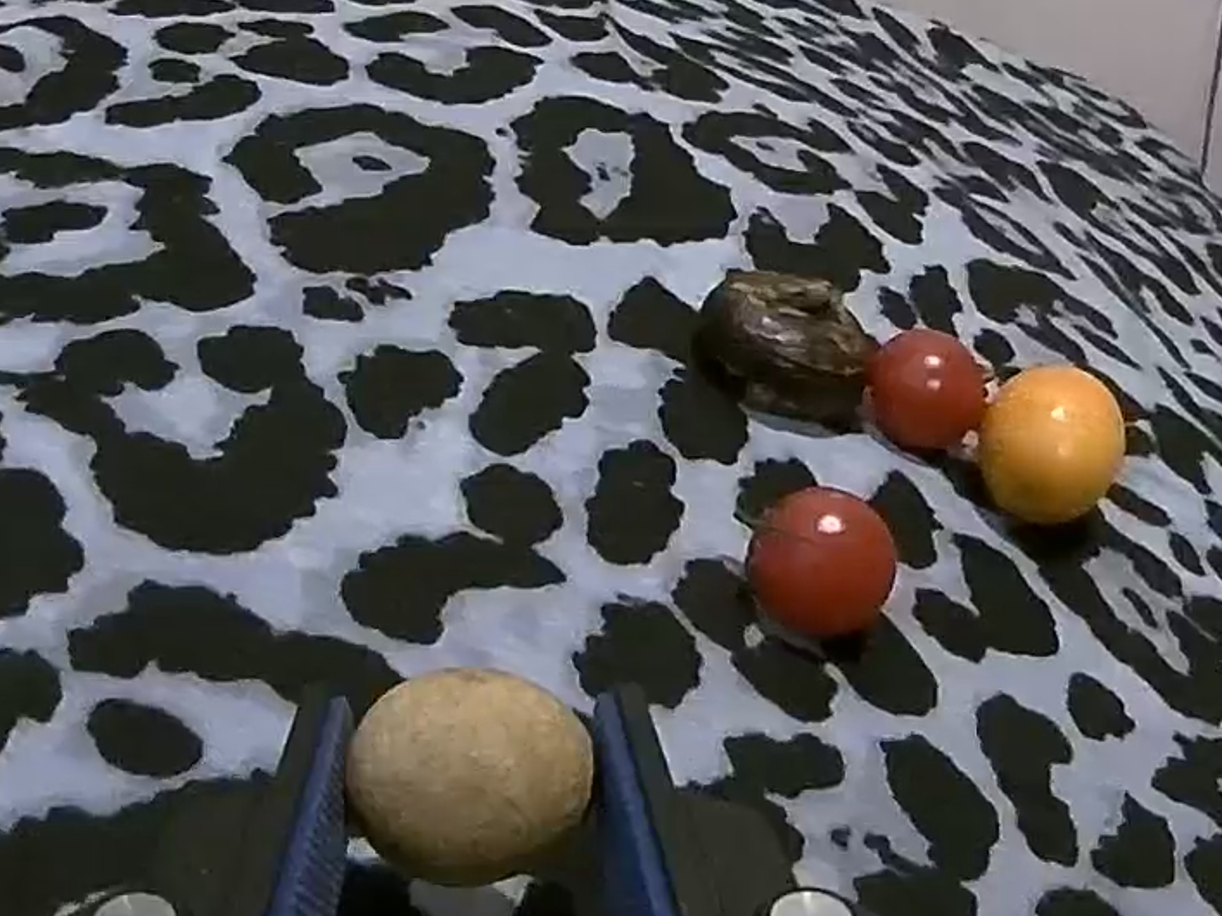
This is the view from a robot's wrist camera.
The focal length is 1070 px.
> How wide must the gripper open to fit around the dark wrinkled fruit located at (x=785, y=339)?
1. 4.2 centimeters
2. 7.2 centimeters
1
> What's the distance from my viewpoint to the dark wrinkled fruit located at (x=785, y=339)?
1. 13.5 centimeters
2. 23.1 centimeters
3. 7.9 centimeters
2
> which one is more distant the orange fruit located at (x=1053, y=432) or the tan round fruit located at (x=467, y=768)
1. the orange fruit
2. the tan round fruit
1
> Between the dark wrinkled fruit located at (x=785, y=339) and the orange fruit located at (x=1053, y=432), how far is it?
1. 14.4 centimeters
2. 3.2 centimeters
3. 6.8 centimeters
3
